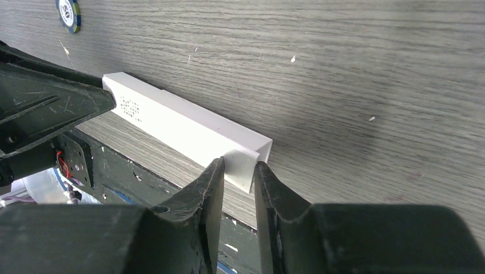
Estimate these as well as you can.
Is the poker chip located at (x=68, y=14) inside 0.096 m of the manipulator's finger tips?
no

